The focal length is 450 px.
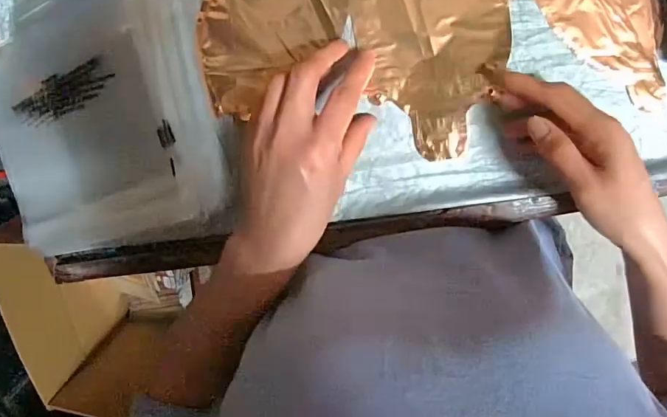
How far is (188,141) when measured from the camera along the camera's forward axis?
1.147 ft

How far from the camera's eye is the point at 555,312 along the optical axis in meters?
0.237

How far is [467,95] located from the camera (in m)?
0.339

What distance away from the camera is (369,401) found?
0.719ft

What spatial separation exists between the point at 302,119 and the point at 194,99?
0.112 metres

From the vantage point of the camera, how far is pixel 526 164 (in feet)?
1.149

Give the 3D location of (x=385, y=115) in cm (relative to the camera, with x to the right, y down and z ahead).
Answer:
(4.0, -7.4, 35.2)

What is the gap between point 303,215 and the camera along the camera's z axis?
30.0cm

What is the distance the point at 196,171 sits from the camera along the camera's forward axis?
1.179 feet

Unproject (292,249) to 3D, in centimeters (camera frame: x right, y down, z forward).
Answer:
(-2.8, 2.8, 31.3)

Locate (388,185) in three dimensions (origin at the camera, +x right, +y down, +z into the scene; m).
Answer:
(0.045, -0.019, 0.369)

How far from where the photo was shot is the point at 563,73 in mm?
324

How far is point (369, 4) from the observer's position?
32.7 centimetres
